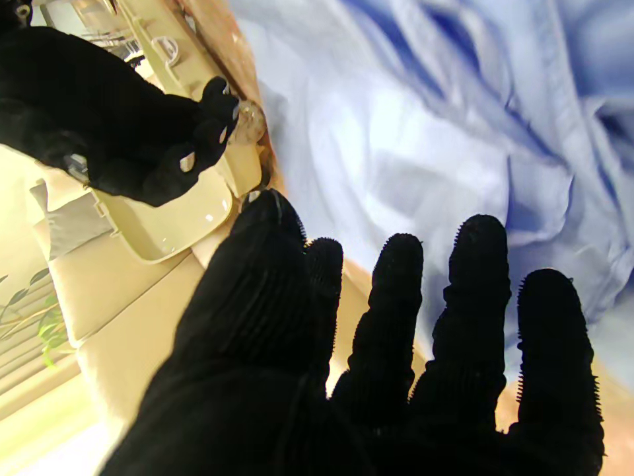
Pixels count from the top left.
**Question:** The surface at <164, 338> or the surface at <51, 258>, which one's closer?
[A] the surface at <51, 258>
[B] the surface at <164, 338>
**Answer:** B

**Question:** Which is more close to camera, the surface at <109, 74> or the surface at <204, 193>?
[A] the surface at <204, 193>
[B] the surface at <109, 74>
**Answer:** B

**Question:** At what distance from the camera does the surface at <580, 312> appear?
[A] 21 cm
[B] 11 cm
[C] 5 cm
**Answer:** B

